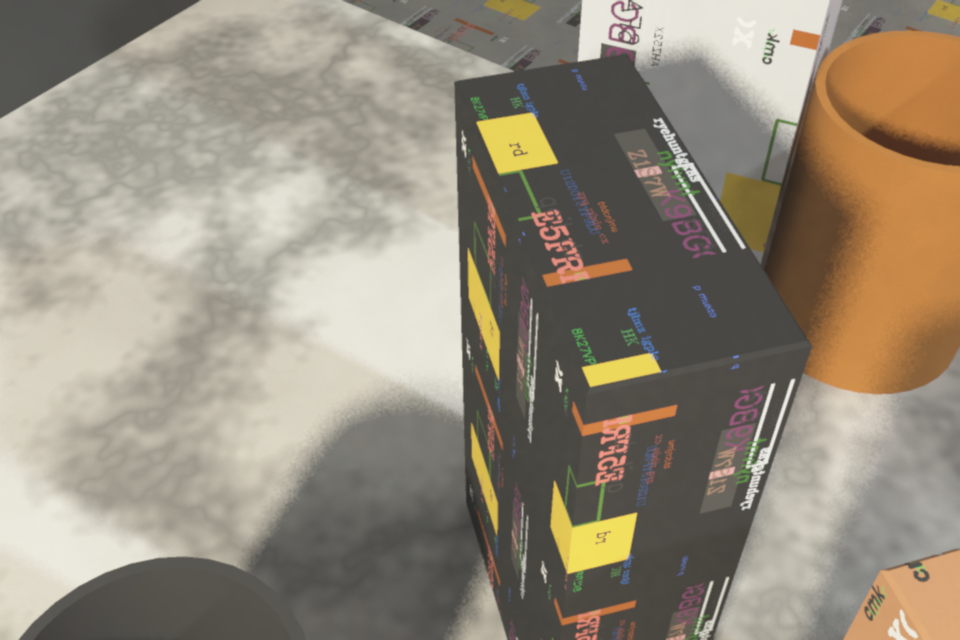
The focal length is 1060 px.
Question: Tell me how far into the scene the box at pixel (608, 359) sits, measured from the camera. Measure in centimeters.
Answer: 17.5

Question: Can you tell how far point (864, 433) is from the camera in centimeters?
Answer: 37.0

Question: Point (678, 512) or point (850, 424), farther from camera?
Answer: point (850, 424)

Question: Point (98, 312) — depth in centimeters?
Answer: 41.1

Question: How far from the camera would you say point (874, 569) is in centimeters?
Answer: 33.4

